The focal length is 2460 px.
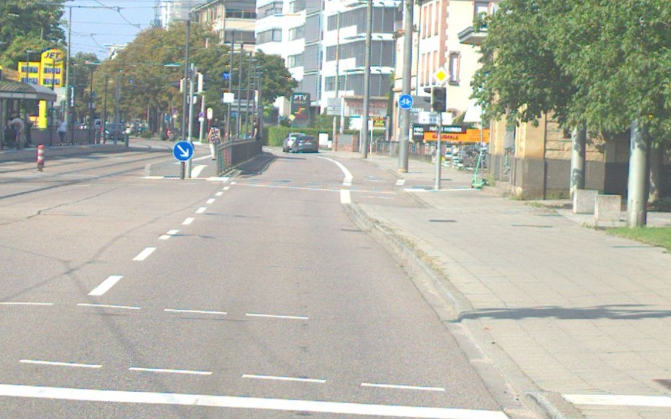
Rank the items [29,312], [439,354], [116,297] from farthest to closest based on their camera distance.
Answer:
[116,297], [29,312], [439,354]

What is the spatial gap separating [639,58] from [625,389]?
28.7m

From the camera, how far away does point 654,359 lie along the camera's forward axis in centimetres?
1705

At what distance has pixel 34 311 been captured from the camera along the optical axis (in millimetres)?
18928

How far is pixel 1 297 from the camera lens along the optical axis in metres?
20.5

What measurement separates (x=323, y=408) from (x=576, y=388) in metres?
2.12

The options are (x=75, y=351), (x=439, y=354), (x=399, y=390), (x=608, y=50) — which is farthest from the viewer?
(x=608, y=50)

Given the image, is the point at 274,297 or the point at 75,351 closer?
the point at 75,351

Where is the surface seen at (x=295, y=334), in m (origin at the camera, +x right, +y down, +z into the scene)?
(-0.30, 0.92, 18.15)

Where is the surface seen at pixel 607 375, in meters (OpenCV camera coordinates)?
(1.76, 1.07, 15.96)

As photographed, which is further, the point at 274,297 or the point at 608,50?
the point at 608,50

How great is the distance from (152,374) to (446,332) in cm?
485

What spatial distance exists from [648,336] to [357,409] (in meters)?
6.02

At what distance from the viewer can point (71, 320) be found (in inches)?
718

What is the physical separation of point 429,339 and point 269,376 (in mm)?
3542

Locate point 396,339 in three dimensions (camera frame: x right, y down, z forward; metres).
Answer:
(0.45, 0.96, 18.40)

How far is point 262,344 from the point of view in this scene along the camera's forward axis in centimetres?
1707

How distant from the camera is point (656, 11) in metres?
41.5

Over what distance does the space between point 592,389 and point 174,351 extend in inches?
116

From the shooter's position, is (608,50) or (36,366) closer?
(36,366)

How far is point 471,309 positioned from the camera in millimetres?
21923

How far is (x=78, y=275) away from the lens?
2395cm

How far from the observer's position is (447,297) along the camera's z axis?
23.7 metres
